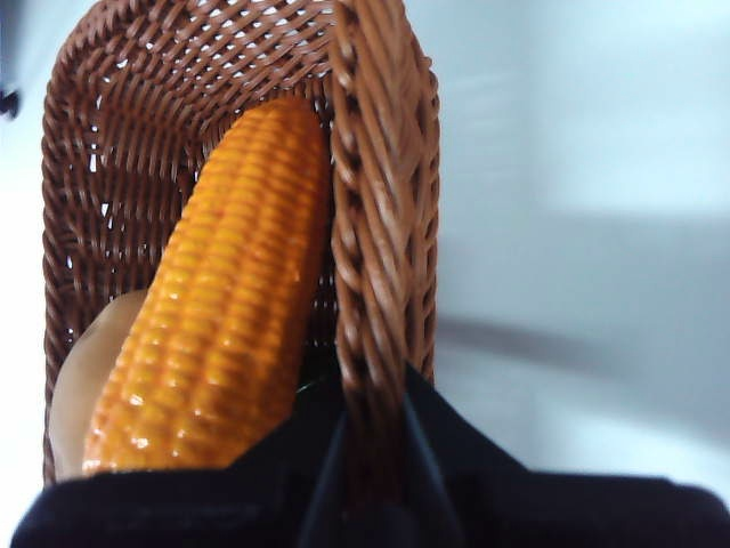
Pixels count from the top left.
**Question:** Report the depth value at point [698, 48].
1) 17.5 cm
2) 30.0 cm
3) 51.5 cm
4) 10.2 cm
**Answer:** 1

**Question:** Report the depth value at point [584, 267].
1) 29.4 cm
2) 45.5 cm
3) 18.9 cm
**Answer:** 3

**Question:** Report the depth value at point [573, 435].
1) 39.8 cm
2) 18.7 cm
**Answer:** 2

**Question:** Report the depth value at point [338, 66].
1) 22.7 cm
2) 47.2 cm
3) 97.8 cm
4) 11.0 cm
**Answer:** 4

